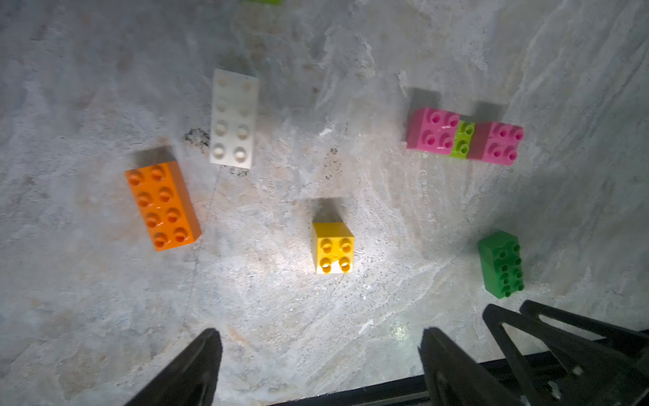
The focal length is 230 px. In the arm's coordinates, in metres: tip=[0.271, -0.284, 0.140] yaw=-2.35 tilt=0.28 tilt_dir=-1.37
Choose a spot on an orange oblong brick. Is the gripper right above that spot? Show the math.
Orange oblong brick: pixel (156, 183)
Where the gripper would land: (299, 227)
Offset right in the picture ≈ -0.112 m
Offset up in the picture ≈ 0.047 m
Picture right, in the arm's axes = (cos(yaw), sin(yaw)) = (cos(-2.35), sin(-2.35)) = (-0.703, -0.711)
Picture up, in the arm's axes = (-sin(yaw), cos(yaw)) = (0.711, -0.703)
Move = offset right · picture right + offset up · picture up = -0.112 · (-0.703, -0.711) + 0.047 · (0.711, -0.703) = (0.112, 0.047) m
Goal = tip + move = (0.271, -0.284) + (0.112, 0.047) = (0.383, -0.237) m
Distance to move = √(0.112² + 0.047²) = 0.121 m
Lined up (within 0.02 m)? 0.121 ≥ 0.02, so no
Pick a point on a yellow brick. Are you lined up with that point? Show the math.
Yellow brick: pixel (332, 234)
Where the gripper would land: (299, 227)
Offset right in the picture ≈ 0.027 m
Offset up in the picture ≈ 0.004 m
Picture right, in the arm's axes = (cos(yaw), sin(yaw)) = (cos(-2.35), sin(-2.35)) = (-0.703, -0.711)
Picture up, in the arm's axes = (-sin(yaw), cos(yaw)) = (0.711, -0.703)
Move = offset right · picture right + offset up · picture up = 0.027 · (-0.703, -0.711) + 0.004 · (0.711, -0.703) = (-0.016, -0.022) m
Goal = tip + move = (0.271, -0.284) + (-0.016, -0.022) = (0.255, -0.306) m
Distance to move = √((-0.016)² + (-0.022)²) = 0.027 m
Lined up (within 0.02 m)? 0.027 ≥ 0.02, so no
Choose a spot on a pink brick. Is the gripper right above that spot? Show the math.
Pink brick: pixel (433, 124)
Where the gripper would land: (299, 227)
Offset right in the picture ≈ 0.110 m
Offset up in the picture ≈ 0.089 m
Picture right, in the arm's axes = (cos(yaw), sin(yaw)) = (cos(-2.35), sin(-2.35)) = (-0.703, -0.711)
Picture up, in the arm's axes = (-sin(yaw), cos(yaw)) = (0.711, -0.703)
Move = offset right · picture right + offset up · picture up = 0.110 · (-0.703, -0.711) + 0.089 · (0.711, -0.703) = (-0.014, -0.141) m
Goal = tip + move = (0.271, -0.284) + (-0.014, -0.141) = (0.257, -0.425) m
Distance to move = √((-0.014)² + (-0.141)²) = 0.142 m
Lined up (within 0.02 m)? 0.142 ≥ 0.02, so no
